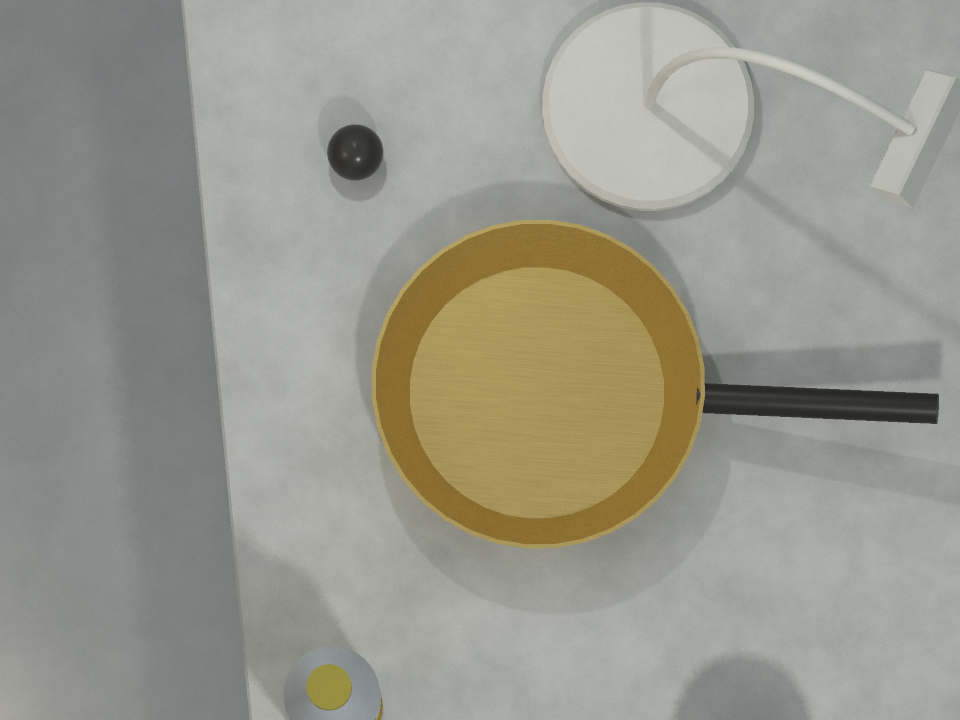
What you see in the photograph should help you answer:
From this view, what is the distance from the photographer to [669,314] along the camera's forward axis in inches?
108.45

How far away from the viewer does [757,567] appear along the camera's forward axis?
9.042 feet

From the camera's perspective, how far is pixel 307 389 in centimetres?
277.5

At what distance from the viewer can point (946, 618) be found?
275.1 cm

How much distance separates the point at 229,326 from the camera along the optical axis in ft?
9.130

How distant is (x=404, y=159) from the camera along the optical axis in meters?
2.805

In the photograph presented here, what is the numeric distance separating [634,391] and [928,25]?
1.161 ft

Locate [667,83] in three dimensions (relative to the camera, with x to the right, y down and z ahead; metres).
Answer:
(0.138, -0.203, 2.798)

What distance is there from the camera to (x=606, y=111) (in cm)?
279.4

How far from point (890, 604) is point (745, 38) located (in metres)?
0.433

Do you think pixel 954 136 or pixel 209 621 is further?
pixel 209 621

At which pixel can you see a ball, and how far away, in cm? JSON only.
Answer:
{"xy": [355, 152], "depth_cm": 276.4}

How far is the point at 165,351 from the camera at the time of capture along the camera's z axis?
3.663 meters

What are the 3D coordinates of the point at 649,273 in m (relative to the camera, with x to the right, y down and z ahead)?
(0.123, -0.063, 2.751)

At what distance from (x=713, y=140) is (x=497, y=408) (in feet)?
0.831

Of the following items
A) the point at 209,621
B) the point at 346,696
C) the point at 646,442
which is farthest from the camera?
the point at 209,621

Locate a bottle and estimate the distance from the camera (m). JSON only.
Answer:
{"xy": [332, 687], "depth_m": 2.534}

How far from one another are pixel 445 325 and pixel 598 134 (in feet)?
0.590

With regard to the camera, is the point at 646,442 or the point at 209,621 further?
the point at 209,621
